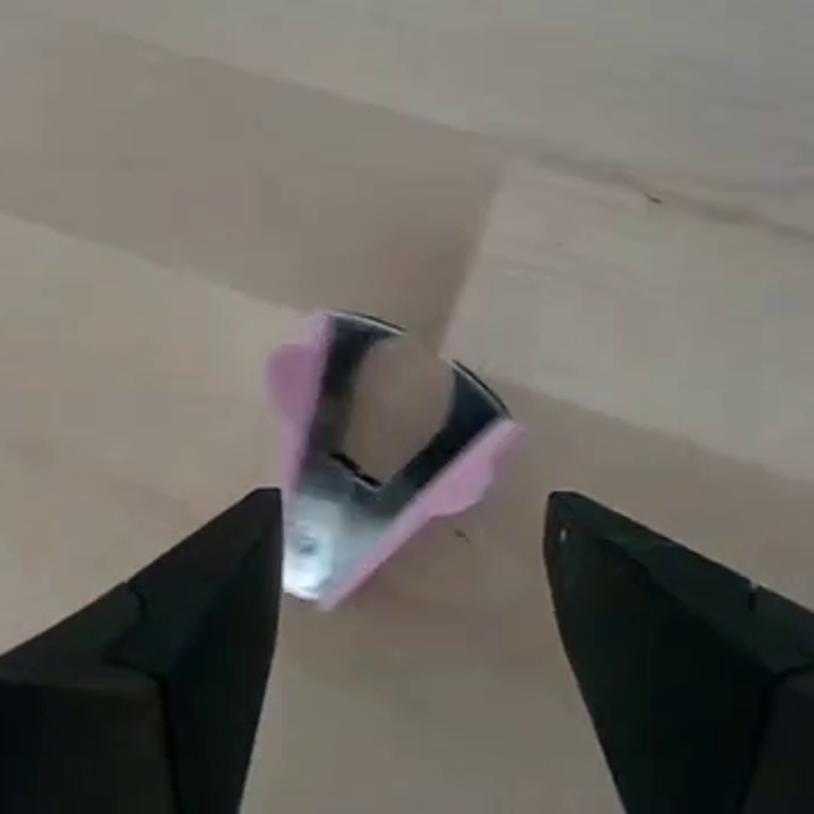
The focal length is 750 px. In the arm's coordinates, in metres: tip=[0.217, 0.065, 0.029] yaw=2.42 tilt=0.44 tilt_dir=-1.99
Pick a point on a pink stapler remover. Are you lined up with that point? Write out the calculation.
Pink stapler remover: pixel (379, 455)
Where the gripper would land: (432, 507)
Gap right in the image ≈ -0.011 m
Gap up in the image ≈ 0.009 m
Image right, in the arm's axes = (cos(yaw), sin(yaw)) = (cos(2.42), sin(2.42)) = (-0.751, 0.661)
Image up, in the arm's axes = (-sin(yaw), cos(yaw)) = (-0.661, -0.751)
Move = gap right × image right + gap up × image up = -0.011 × (-0.751, 0.661) + 0.009 × (-0.661, -0.751) = (0.002, -0.014) m
Goal = tip + move = (0.217, 0.065) + (0.002, -0.014) = (0.219, 0.051) m
Length of the move = √(0.002² + (-0.014)²) = 0.014 m
Lined up (within 0.02 m)? 0.014 < 0.02, so yes
